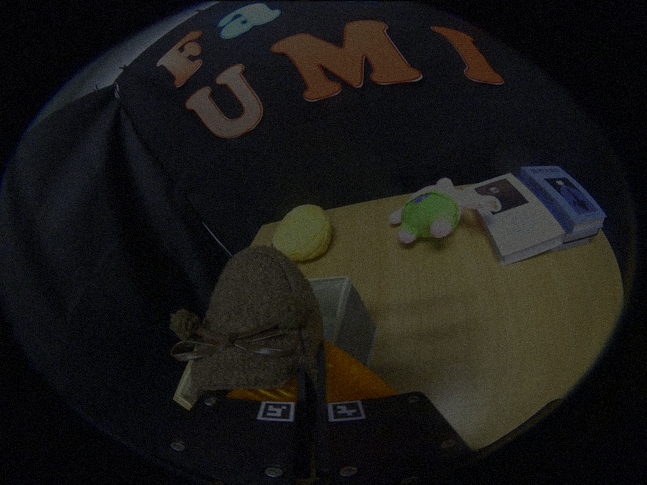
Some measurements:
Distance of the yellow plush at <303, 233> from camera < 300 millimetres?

no

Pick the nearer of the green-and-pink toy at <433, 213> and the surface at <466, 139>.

the green-and-pink toy at <433, 213>

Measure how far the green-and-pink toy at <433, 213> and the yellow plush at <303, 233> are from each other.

285 millimetres

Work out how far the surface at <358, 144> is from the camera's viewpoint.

604 millimetres

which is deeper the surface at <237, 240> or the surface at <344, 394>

the surface at <237, 240>

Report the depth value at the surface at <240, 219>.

902 millimetres

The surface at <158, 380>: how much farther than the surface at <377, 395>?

417 millimetres

